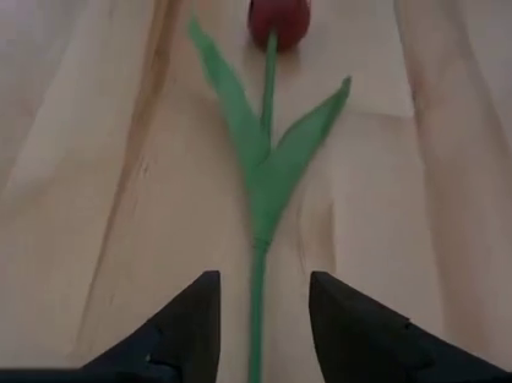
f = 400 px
The gripper tips — how far from the stem near (268, 98)? 0.111 m away.
